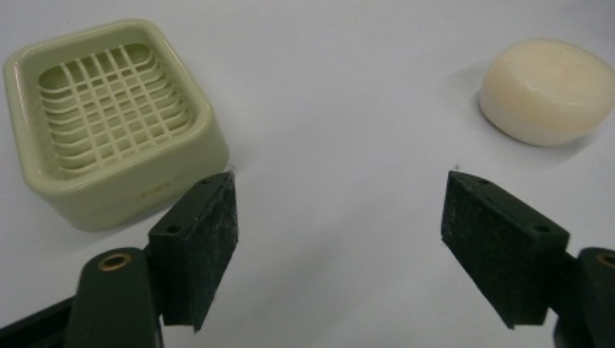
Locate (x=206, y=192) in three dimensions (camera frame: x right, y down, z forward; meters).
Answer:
(-0.027, 0.005, 0.086)

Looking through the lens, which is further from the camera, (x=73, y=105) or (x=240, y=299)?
(x=73, y=105)

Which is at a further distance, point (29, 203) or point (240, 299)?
point (29, 203)

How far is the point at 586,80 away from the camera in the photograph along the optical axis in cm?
17.2

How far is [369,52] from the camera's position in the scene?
0.786ft

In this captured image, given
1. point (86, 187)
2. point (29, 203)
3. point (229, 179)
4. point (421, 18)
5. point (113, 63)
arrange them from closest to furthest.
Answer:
point (229, 179)
point (86, 187)
point (29, 203)
point (113, 63)
point (421, 18)

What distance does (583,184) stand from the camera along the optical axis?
0.175 m

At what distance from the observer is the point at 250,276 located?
14.2cm

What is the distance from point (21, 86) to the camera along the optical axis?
0.542 ft

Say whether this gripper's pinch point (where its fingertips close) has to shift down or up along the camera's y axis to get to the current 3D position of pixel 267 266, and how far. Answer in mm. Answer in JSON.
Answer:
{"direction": "down", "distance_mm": 35}

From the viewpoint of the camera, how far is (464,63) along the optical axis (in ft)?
0.772

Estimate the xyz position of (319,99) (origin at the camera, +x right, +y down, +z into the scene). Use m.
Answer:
(0.008, -0.050, 0.209)

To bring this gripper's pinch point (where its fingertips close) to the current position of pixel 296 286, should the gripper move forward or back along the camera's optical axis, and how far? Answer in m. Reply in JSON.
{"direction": "forward", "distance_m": 0.026}

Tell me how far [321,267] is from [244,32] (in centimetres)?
19.7

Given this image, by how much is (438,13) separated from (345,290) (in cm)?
25.4

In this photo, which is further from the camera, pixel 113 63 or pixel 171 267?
pixel 113 63

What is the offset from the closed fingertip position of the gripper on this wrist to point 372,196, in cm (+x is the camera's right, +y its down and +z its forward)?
(2.4, 0.4, 5.3)

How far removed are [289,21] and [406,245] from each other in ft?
0.676

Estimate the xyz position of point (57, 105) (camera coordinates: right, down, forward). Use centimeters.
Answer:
(-14.3, -4.0, 17.9)

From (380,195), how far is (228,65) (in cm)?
14.4

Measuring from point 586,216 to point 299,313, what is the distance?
157mm

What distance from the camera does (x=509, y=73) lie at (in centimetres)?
17.9

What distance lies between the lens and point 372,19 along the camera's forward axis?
0.266 m

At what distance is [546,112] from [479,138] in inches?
1.38

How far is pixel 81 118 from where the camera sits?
17.2 cm

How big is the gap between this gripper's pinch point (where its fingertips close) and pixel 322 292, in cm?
5.1

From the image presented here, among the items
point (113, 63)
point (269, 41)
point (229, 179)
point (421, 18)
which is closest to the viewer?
point (229, 179)
